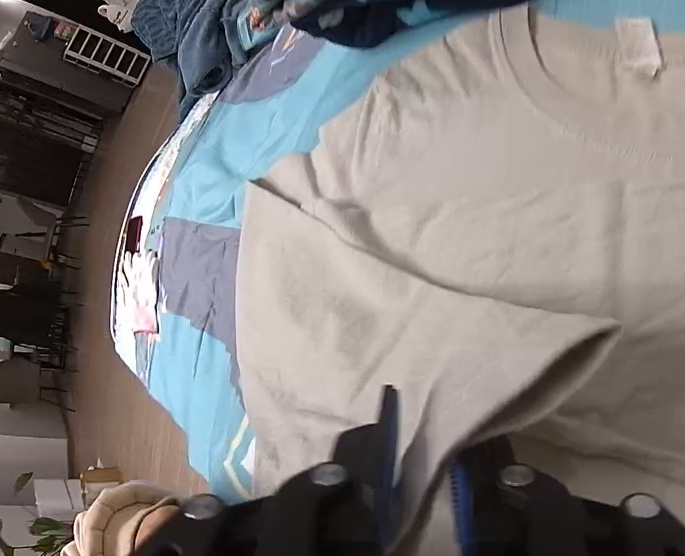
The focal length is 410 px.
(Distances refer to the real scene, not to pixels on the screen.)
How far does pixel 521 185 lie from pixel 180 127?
3.213 ft

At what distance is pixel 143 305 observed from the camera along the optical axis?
2.566 feet

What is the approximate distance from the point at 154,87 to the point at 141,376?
3.382m

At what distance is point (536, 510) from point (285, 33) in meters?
0.781

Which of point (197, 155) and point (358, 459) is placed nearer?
point (358, 459)

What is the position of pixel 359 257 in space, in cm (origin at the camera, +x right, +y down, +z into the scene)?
(1.0, -1.3, 25.4)

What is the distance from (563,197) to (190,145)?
2.599 ft

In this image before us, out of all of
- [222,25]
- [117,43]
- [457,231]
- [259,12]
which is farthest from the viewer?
[117,43]

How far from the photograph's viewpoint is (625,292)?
0.157m

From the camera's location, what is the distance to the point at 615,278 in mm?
161

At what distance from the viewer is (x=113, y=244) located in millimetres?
2848

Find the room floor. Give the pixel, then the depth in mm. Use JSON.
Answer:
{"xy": [105, 269], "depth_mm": 2906}

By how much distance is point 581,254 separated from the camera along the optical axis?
17.5 centimetres

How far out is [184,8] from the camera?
0.749 meters

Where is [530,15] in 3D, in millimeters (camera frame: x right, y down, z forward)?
(117, -182, 217)

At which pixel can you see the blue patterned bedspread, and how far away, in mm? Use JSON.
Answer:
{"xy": [205, 149], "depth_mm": 735}

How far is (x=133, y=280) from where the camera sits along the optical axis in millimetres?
817

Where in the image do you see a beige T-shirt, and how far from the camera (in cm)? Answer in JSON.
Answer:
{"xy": [586, 216], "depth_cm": 17.6}

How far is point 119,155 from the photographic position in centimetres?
343.9

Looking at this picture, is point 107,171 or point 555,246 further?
point 107,171
